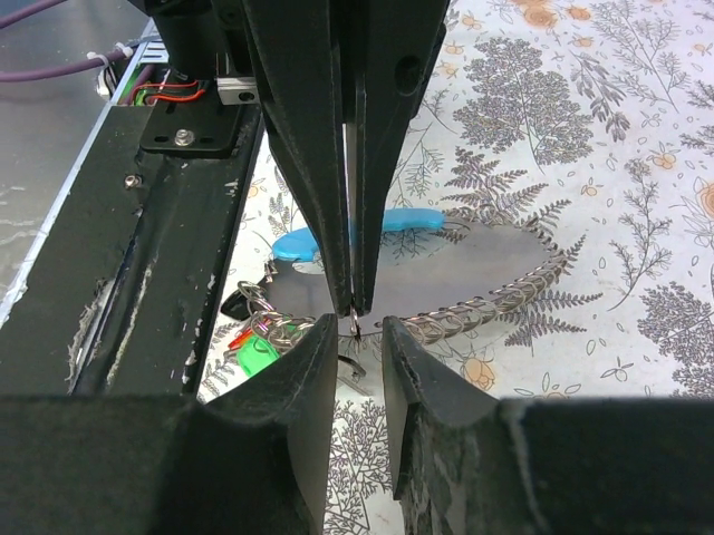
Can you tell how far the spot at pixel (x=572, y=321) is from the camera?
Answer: 25.5 centimetres.
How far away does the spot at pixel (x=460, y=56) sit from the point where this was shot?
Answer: 37.9 centimetres.
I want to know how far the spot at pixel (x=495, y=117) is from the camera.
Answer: 34.0 centimetres.
